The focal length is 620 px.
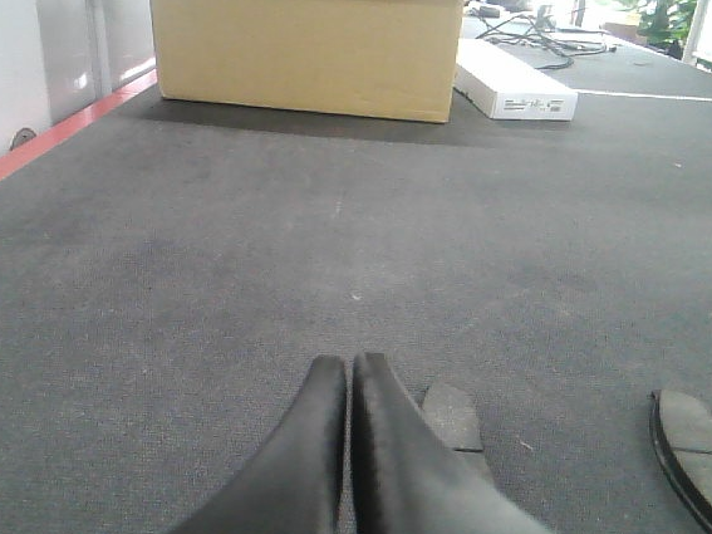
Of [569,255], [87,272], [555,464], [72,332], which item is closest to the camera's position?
[555,464]

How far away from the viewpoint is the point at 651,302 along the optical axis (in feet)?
1.627

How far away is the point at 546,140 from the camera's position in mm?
906

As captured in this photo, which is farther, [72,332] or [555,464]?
[72,332]

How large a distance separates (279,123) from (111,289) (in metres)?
0.502

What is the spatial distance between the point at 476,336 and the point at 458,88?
83.3 cm

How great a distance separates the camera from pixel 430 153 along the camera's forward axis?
31.99 inches

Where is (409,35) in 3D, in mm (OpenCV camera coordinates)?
(78, -336, 893)

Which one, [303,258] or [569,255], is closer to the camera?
[303,258]

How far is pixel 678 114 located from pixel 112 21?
1001 mm

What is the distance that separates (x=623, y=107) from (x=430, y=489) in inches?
47.77

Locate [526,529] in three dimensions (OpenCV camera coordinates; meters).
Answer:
(0.019, 0.030, 0.072)

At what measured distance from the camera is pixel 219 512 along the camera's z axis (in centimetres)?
7.4

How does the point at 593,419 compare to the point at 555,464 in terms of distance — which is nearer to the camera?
the point at 555,464

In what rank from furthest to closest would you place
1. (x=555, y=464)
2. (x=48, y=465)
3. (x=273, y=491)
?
(x=555, y=464) → (x=48, y=465) → (x=273, y=491)

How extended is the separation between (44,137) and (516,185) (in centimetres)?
58.5

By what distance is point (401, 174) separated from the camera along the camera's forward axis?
0.737 metres

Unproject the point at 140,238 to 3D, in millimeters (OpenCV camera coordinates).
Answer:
(-187, -25, 537)

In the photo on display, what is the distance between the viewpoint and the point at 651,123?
104.3 centimetres

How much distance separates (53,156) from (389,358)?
0.511 m

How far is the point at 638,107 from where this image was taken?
1153mm

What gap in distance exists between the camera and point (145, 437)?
33.2 centimetres

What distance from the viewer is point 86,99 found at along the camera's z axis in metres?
0.953
